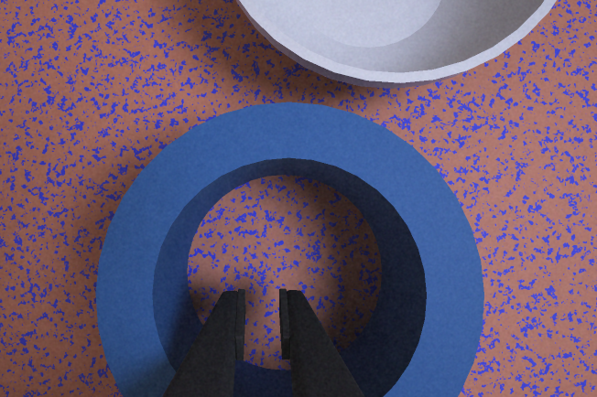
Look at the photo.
<question>Q: Based on the wrist camera image, which vertical direction must the end effector shift to point directly at pixel (37, 370)?</question>
<answer>down</answer>
<question>Right or left: which way to slide the gripper toward the roll of tape @ (405, 223)?</question>
<answer>right</answer>
<question>Pixel (210, 77): left or right of the hand?</question>
<answer>left</answer>
<question>How far must I push the gripper forward so the fingertips line up with pixel (37, 370)?</question>
<answer>about 0.4 inches</answer>
<question>Identify whether pixel (37, 370) is left or right of the gripper in the image.</question>
<answer>left</answer>
<question>How far does the roll of tape @ (405, 223) lie from the point of view of this shot?</question>
<answer>about 4.6 inches</answer>
